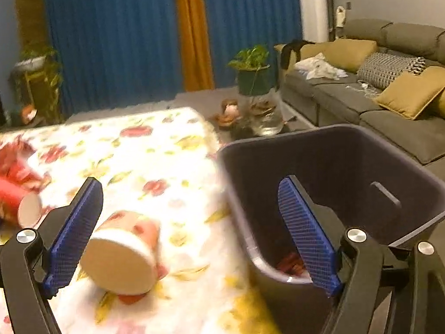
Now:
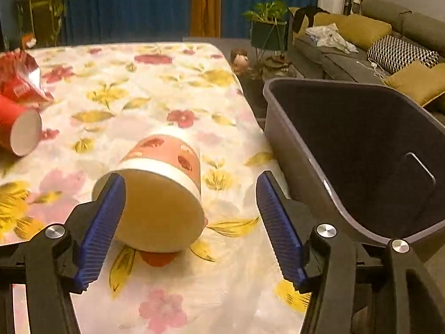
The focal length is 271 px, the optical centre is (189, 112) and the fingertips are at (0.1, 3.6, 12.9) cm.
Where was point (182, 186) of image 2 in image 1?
[135, 249]
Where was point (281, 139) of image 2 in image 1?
[230, 201]
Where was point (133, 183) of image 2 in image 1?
[102, 248]
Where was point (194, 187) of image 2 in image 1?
[146, 248]
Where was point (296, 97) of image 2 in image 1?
[249, 158]
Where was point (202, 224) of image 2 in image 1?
[160, 274]
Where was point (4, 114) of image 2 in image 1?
[11, 196]
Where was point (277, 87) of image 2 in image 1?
[229, 153]
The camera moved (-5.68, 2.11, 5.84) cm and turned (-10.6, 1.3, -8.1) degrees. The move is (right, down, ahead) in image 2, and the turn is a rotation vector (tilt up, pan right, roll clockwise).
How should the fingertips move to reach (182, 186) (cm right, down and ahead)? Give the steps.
Same point in image 1: (135, 249)
Lens distortion: too large to triangulate
Depth by eye ≈ 14.1 cm
Right of the camera ≈ -0.4 cm
Down from the camera ≈ 4.0 cm
Offset = (right, down, depth) - fingertips = (-0.4, 4.0, 14.1) - (0.1, 3.6, 12.9) = (-0.5, 0.4, 1.2) cm
Between the fingers? maybe
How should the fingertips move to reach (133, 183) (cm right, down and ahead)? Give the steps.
Same point in image 1: (102, 248)
Lens distortion: too large to triangulate
Depth by eye ≈ 14.2 cm
Right of the camera ≈ -3.1 cm
Down from the camera ≈ 3.9 cm
Offset = (right, down, depth) - fingertips = (-3.1, 3.9, 14.2) - (0.1, 3.6, 12.9) = (-3.2, 0.3, 1.3) cm
Between the fingers? maybe
